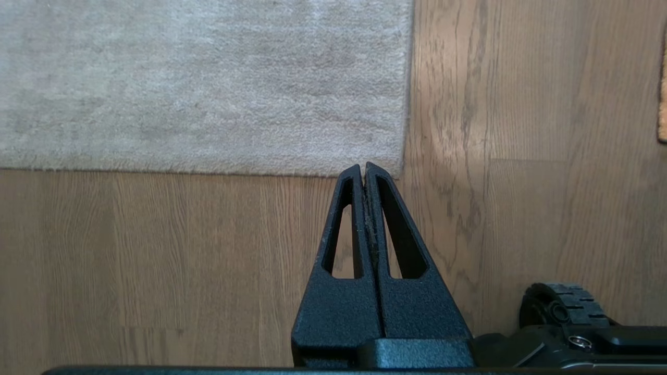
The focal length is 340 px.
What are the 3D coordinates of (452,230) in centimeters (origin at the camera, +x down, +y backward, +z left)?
(6.2, -57.4, -20.4)

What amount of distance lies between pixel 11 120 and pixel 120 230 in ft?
0.826

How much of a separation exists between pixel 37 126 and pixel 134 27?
23.5 cm

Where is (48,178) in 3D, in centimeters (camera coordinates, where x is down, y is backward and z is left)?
(-2.9, -58.2, 49.7)

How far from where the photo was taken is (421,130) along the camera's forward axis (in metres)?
0.557

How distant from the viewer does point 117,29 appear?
0.542 m

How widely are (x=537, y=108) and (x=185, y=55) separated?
0.583 meters

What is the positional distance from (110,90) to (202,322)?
429mm

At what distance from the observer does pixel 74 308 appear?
625 millimetres

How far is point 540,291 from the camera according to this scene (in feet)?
1.723

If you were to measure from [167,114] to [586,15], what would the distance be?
0.697 metres

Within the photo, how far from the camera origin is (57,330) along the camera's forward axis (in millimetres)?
628

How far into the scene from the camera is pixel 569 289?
495 millimetres

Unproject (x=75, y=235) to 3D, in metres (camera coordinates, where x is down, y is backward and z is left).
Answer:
(0.073, -0.601, 0.464)

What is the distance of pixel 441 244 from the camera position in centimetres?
57.7

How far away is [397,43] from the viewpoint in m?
0.535

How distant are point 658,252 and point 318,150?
60.3 centimetres

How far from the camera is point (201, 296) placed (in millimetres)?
602
